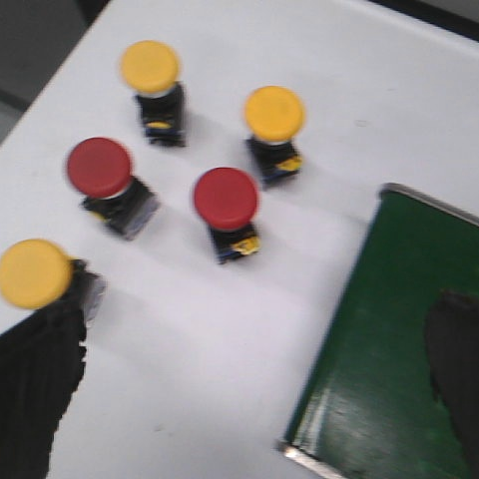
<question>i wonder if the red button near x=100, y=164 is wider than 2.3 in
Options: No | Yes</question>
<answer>No</answer>
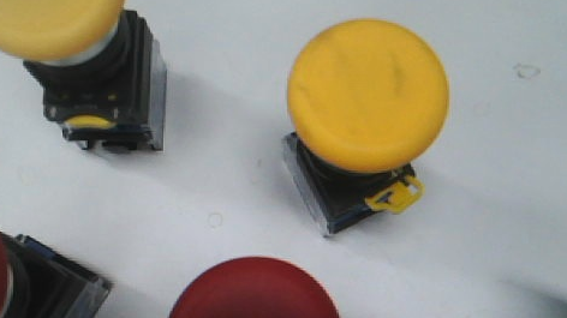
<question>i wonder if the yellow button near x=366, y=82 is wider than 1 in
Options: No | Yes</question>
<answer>Yes</answer>
